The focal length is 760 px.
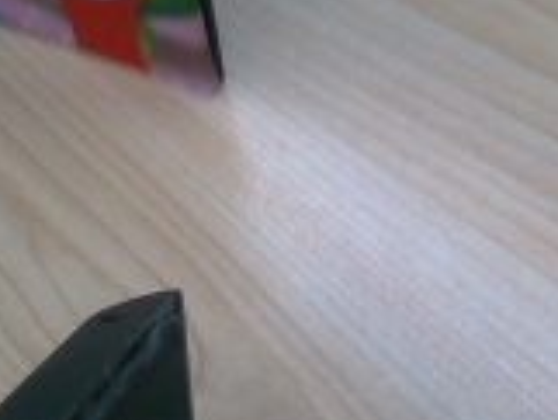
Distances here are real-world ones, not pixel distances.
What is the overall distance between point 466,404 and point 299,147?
6.2cm

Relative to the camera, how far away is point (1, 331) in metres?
0.13

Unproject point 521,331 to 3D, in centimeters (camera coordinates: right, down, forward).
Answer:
(4.2, 2.1, 12.4)

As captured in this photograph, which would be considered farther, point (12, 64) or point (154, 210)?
point (12, 64)

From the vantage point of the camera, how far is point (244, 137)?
0.16m

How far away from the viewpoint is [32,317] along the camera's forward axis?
0.14 metres

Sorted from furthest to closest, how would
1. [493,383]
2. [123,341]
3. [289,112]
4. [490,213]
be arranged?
[289,112] > [490,213] > [493,383] > [123,341]

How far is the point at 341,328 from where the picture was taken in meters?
0.13

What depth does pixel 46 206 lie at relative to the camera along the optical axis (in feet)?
0.49

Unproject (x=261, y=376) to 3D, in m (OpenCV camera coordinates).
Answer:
(-0.003, 0.027, 0.124)

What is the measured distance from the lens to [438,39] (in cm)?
17.0

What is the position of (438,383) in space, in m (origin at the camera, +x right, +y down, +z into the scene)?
(0.026, 0.028, 0.120)

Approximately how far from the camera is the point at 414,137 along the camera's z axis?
153 mm

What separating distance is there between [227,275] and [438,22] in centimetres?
8.1

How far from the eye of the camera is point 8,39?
0.18 m

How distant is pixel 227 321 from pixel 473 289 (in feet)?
0.14

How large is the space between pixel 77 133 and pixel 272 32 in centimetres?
4.8

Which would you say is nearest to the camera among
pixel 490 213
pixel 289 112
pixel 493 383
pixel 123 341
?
pixel 123 341

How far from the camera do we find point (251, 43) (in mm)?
174

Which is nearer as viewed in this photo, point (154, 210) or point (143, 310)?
point (143, 310)

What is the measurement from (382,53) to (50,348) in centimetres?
9.2

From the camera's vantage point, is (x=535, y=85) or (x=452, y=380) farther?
(x=535, y=85)
